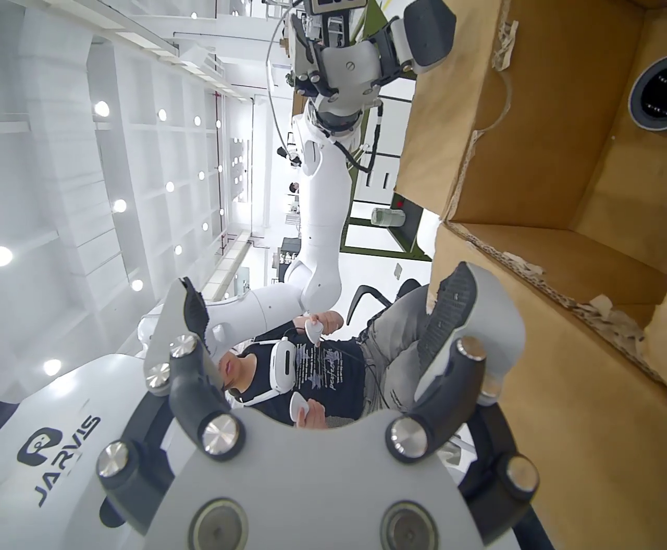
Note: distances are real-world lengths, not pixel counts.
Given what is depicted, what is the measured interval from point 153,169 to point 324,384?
19.793 feet

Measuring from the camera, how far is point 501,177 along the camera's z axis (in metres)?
0.248

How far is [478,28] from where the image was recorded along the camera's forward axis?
197mm

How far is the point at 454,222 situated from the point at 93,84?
596.1cm

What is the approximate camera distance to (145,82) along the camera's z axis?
453.1cm

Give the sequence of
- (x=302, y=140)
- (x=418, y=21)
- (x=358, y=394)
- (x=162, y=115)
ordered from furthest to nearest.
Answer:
1. (x=162, y=115)
2. (x=358, y=394)
3. (x=302, y=140)
4. (x=418, y=21)

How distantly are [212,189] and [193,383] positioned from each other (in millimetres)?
7855

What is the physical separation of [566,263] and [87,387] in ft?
1.470

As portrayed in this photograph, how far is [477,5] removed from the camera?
19.2 centimetres

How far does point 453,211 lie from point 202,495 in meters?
0.282

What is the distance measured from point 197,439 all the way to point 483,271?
4.03 inches

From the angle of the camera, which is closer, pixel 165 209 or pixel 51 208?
pixel 51 208

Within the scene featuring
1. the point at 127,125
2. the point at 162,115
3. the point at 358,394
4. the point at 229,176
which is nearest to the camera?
the point at 358,394

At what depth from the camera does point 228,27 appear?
453.6 centimetres

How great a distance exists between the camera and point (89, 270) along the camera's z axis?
4169 millimetres

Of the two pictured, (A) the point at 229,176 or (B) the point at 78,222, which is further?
(A) the point at 229,176

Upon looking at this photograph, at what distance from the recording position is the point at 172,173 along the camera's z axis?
5.588 metres

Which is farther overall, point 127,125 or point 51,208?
point 127,125

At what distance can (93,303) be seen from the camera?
14.017 feet

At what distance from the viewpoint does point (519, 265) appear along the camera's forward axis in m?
0.168

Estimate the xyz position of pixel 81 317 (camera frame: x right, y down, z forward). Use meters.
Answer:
(-4.173, 0.929, 4.096)

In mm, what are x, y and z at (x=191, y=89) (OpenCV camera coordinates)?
(-3118, -4157, 5696)

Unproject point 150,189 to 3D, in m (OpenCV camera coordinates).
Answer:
(-3.588, -1.553, 5.068)
